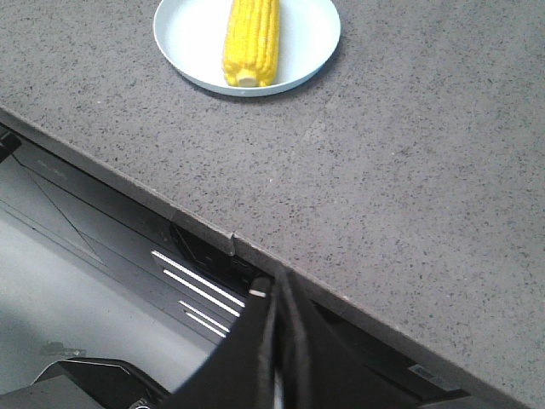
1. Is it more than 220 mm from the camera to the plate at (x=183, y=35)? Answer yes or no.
yes
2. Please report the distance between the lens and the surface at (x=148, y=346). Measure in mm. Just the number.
1100
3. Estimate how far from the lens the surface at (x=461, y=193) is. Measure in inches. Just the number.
13.7
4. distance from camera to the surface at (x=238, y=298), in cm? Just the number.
49.6
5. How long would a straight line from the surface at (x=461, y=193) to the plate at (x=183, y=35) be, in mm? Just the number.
302
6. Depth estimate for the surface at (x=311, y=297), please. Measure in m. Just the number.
0.331
